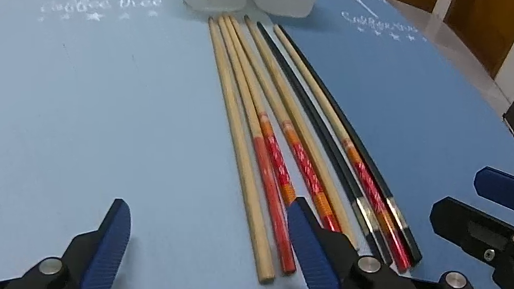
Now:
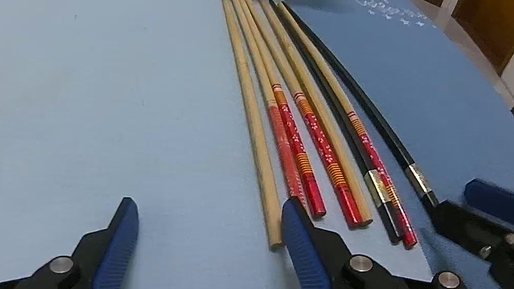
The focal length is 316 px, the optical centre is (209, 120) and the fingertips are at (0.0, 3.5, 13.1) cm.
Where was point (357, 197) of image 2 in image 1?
[344, 227]
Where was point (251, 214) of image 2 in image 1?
[241, 244]
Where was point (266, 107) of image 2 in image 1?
[252, 139]
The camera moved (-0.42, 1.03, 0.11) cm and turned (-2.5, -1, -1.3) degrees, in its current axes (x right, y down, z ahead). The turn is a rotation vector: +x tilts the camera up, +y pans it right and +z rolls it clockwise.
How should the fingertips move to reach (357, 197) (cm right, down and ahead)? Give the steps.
Match in image 1: (344, 227)
Lens distortion: too large to triangulate
Depth by eye ~ 13.9 cm
Right of the camera ~ 7.3 cm
Down from the camera ~ 3.8 cm
From the fingertips = (right, down, depth) - fingertips = (7.3, 3.8, 13.9) - (0.0, 3.5, 13.1) = (7.3, 0.3, 0.8) cm
Would the fingertips close on that exact spot? no
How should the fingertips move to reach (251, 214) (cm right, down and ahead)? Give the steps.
Match in image 1: (241, 244)
Lens distortion: too large to triangulate
Depth by eye ~ 13.4 cm
Right of the camera ~ 1.9 cm
Down from the camera ~ 4.1 cm
From the fingertips = (right, down, depth) - fingertips = (1.9, 4.1, 13.4) - (0.0, 3.5, 13.1) = (1.9, 0.6, 0.3) cm
Would the fingertips close on that exact spot? yes
